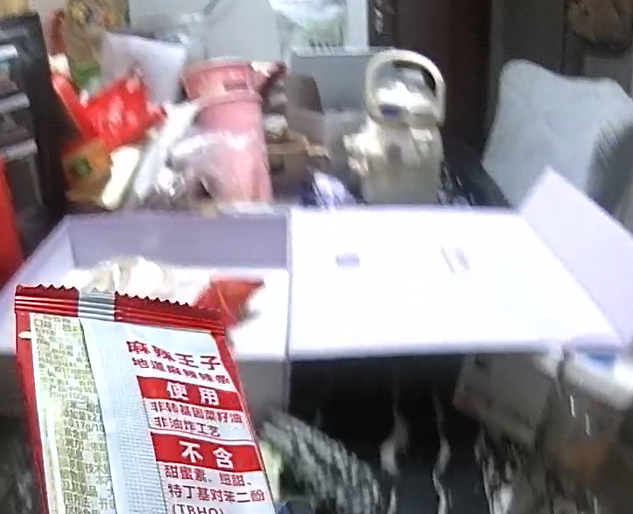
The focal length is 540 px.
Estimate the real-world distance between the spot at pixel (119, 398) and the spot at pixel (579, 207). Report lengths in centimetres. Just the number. 41.7
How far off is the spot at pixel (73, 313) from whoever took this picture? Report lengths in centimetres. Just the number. 12.1
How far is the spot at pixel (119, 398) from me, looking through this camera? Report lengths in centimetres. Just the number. 10.8
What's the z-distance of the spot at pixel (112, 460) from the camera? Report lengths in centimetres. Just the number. 9.3
